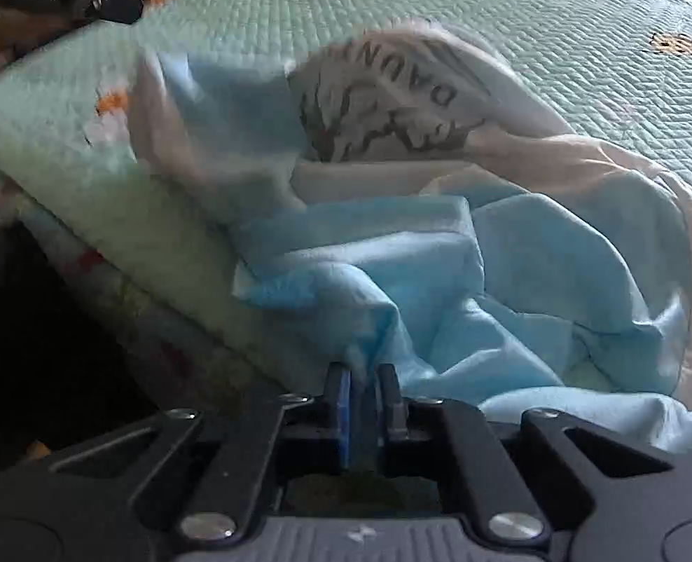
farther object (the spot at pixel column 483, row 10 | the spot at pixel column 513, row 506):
The spot at pixel column 483, row 10
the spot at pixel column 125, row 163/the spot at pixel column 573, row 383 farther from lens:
The spot at pixel column 125, row 163
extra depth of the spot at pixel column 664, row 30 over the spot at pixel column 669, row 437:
0.432 m
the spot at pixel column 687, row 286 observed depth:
0.227 m
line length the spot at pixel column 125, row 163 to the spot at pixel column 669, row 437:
0.405 m
